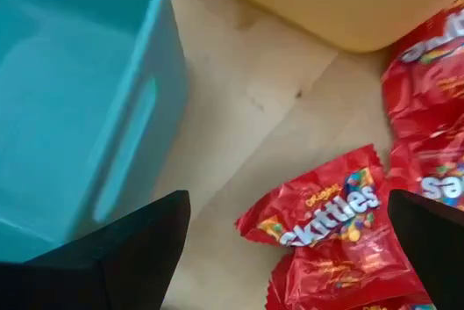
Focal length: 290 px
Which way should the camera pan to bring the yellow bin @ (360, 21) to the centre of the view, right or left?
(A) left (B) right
B
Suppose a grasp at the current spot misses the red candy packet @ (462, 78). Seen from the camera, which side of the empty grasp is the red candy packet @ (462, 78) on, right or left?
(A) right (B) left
A
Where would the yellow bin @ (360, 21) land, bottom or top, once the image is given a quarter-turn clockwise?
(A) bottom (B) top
A
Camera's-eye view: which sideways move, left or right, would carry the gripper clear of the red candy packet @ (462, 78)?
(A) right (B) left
B
